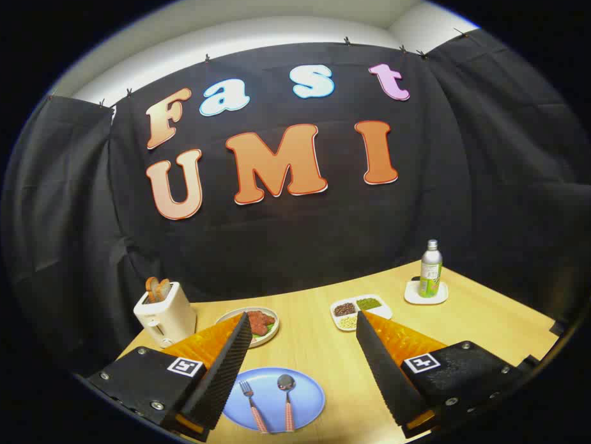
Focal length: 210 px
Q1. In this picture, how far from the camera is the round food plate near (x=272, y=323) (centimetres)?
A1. 50.5cm or so.

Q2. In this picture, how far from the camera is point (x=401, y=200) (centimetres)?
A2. 75.7cm or so.

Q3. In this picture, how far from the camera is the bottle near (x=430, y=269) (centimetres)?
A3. 44.4cm or so.

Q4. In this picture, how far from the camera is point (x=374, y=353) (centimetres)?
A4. 8.9cm or so.

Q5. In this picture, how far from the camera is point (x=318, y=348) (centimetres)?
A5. 38.9cm or so.

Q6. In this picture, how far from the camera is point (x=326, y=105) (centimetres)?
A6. 68.6cm or so.

